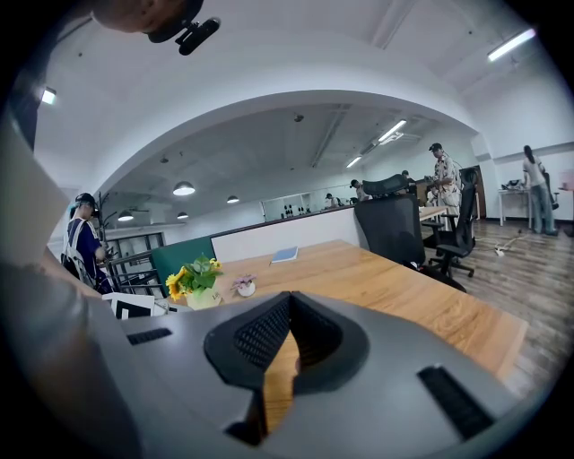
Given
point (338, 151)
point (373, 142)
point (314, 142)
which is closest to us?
point (373, 142)

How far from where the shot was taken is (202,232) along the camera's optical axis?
5.37m

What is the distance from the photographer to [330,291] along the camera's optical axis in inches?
15.00

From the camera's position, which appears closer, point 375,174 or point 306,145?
point 306,145

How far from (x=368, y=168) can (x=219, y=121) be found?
20.731 feet

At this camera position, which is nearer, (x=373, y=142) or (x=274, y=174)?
(x=373, y=142)

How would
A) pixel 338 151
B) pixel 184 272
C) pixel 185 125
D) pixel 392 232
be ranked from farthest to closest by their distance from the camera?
pixel 338 151 → pixel 185 125 → pixel 392 232 → pixel 184 272

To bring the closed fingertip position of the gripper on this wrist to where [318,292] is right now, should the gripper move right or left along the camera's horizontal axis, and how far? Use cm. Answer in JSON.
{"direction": "right", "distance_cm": 9.5}

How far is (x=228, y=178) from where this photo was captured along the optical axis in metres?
5.25

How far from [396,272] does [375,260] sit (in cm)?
13.4

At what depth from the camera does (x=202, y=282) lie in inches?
12.90

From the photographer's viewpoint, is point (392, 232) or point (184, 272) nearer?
point (184, 272)

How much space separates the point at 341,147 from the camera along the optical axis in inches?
185.37

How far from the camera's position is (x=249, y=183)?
17.512 ft

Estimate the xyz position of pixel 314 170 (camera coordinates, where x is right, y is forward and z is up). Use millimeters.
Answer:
(1001, 5397, 2330)

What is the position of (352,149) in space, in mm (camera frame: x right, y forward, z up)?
(2568, 4851, 3173)

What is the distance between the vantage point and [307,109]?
269.3 cm

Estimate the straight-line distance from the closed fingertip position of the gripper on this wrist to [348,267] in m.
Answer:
0.48

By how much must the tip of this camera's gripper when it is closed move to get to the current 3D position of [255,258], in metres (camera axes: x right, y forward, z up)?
(-0.239, 0.808, -0.173)

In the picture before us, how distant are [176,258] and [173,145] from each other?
3.50 meters

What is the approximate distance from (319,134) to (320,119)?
0.74 m

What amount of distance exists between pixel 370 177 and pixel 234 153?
222.15 inches

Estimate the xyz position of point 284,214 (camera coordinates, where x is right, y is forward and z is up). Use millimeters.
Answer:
(-229, 5443, 470)

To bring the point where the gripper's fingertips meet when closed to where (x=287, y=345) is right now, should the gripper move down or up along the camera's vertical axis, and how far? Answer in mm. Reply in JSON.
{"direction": "down", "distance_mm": 188}

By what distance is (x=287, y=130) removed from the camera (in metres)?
3.44

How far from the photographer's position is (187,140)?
2615 millimetres

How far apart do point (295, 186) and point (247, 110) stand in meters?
4.40
